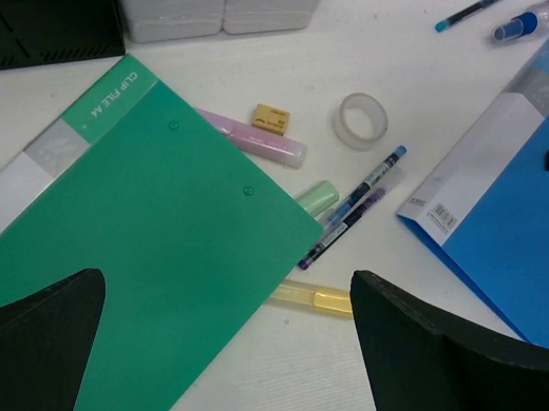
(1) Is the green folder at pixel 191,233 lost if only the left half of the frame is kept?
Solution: no
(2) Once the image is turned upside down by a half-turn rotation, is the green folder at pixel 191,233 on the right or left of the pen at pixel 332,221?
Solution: right
